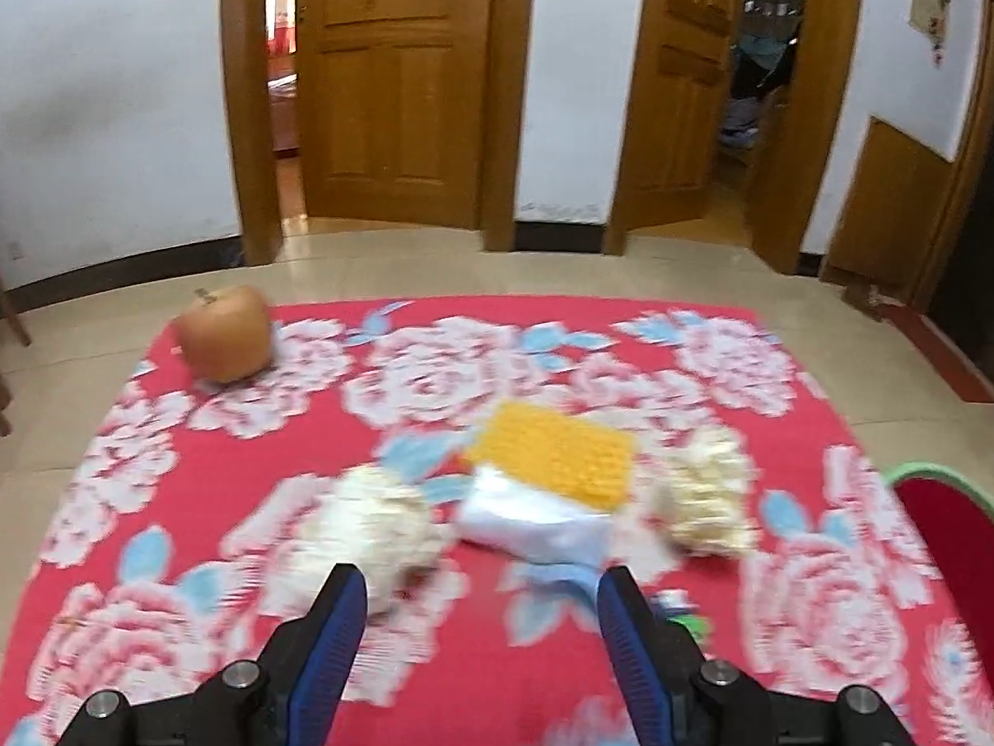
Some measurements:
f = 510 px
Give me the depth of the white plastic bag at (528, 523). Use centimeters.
From the lens, the white plastic bag at (528, 523) is about 22.2 cm away.
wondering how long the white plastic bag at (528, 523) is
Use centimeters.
The estimate for the length of the white plastic bag at (528, 523) is 6.8 cm.
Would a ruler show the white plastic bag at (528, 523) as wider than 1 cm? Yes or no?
yes
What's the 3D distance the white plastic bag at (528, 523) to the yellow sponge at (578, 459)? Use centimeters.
The direct distance between the white plastic bag at (528, 523) and the yellow sponge at (578, 459) works out to 5.7 cm.
